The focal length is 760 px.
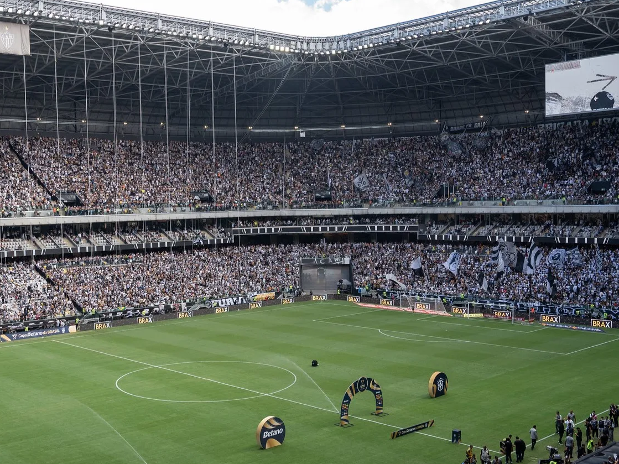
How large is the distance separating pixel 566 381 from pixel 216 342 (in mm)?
21518

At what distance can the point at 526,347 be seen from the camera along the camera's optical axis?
4785 centimetres

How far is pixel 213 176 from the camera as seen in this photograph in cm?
7924

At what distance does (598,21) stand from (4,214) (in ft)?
158

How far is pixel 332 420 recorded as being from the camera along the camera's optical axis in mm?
31687

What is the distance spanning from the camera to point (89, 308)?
58.4 meters

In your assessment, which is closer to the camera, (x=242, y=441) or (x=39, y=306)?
(x=242, y=441)

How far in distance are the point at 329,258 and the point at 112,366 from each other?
37.8m

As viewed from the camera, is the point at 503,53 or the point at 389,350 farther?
the point at 503,53

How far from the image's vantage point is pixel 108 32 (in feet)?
184

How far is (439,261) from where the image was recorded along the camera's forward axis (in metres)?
73.0

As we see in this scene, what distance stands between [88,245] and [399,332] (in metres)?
29.0

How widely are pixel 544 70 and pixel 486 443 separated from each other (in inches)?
1973

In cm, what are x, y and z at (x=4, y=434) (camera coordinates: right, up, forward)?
(-1217, -808, 2897)

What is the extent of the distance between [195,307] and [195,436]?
34.2 metres

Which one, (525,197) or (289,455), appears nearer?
(289,455)

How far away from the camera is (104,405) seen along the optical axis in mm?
33447

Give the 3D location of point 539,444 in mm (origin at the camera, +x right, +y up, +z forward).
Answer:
(8573, -7988, 29252)

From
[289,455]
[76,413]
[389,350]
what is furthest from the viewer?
[389,350]

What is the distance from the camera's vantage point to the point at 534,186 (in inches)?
2800

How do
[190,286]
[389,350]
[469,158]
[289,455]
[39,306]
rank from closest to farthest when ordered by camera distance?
1. [289,455]
2. [389,350]
3. [39,306]
4. [190,286]
5. [469,158]

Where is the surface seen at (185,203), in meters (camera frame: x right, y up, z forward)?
(-12.18, 2.82, 73.48)

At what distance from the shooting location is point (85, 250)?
64.9 meters
